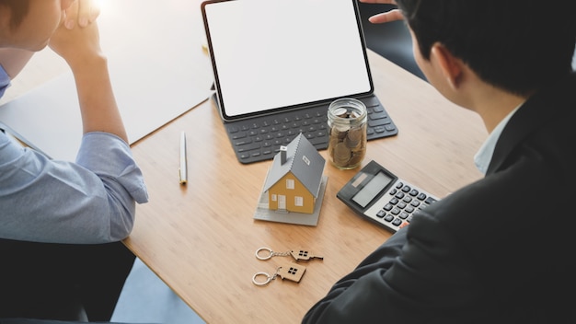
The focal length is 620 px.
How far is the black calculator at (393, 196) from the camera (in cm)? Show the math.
Opposite edges: (336, 195), (437, 200)
Physical span ≈ 18.0 cm
Span in pixels = sqrt((437 - 336)^2 + (200 - 195)^2) = 101 px
Depth = focal length * physical span / span in pixels = 620 * 18.0 / 101 = 110.5 cm
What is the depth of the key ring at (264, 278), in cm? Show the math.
Opposite edges: (251, 277), (276, 278)
Physical span ≈ 4.0 cm
Span in pixels = sqrt((276 - 251)^2 + (278 - 277)^2) = 25 px
Depth = focal length * physical span / span in pixels = 620 * 4.0 / 25 = 99.2 cm
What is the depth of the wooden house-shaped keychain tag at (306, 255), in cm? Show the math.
Opposite edges: (291, 256), (322, 256)
Physical span ≈ 5.3 cm
Span in pixels = 322 - 291 = 31 px
Depth = focal length * physical span / span in pixels = 620 * 5.3 / 31 = 106.0 cm
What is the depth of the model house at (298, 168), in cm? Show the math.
Opposite edges: (301, 133), (301, 213)
Physical span ≈ 14.0 cm
Span in pixels = 213 - 133 = 80 px
Depth = focal length * physical span / span in pixels = 620 * 14.0 / 80 = 108.5 cm
